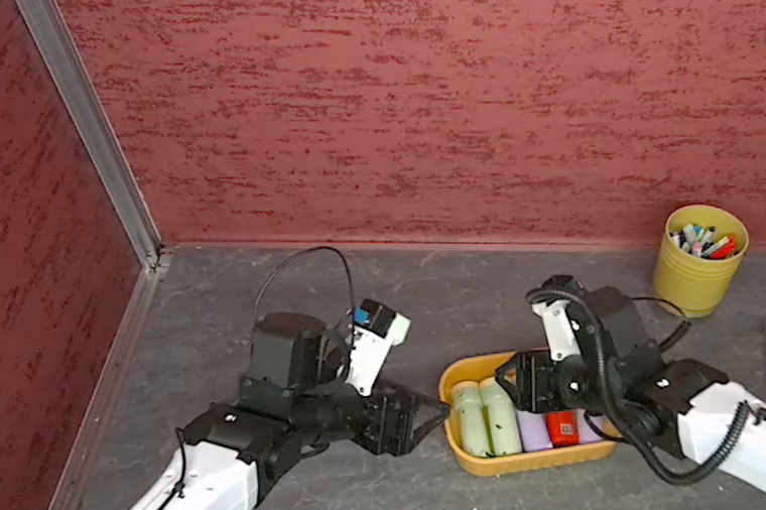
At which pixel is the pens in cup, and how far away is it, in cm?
(704, 243), 110.2 cm
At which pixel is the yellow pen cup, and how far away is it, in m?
(698, 262), 1.036 m
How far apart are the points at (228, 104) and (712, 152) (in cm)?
72.2
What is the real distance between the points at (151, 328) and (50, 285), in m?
0.18
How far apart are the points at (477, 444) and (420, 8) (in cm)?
56.9
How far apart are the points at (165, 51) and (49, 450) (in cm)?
56.0
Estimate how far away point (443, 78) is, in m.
1.01
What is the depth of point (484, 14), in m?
0.94
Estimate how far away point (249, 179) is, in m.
1.16
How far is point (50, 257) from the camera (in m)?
0.98
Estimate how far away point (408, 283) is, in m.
1.19
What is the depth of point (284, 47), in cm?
98.3
